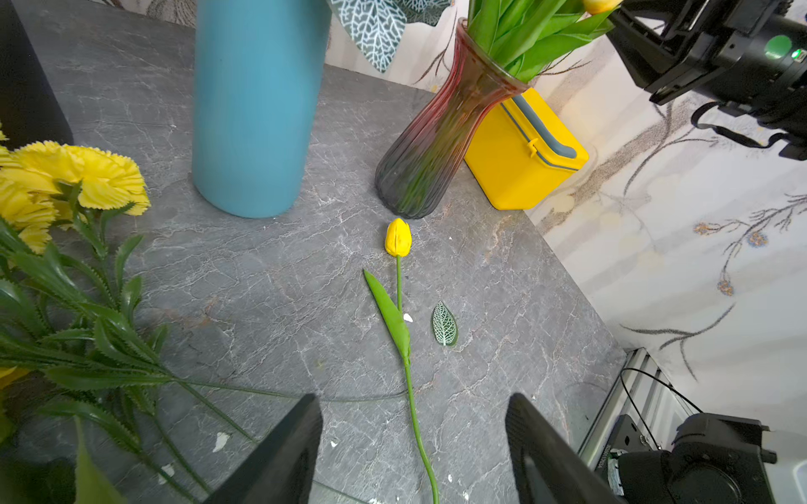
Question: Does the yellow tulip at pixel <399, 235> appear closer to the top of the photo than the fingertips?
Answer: Yes.

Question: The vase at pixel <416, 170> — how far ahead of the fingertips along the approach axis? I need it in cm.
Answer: 29.8 centimetres.

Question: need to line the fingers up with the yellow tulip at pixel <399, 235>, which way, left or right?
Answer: Left.

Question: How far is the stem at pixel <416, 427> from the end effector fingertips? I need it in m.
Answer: 0.195 metres.

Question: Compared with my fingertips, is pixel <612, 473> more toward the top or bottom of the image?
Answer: Bottom.

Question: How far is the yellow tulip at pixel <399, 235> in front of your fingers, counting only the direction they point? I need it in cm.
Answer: 25.5 centimetres.

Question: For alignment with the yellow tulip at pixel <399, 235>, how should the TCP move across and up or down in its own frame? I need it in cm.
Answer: Left: 1.3 centimetres / down: 5.4 centimetres.

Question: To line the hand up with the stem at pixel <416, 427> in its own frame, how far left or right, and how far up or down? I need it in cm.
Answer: Right: 0.6 centimetres / down: 16.7 centimetres.

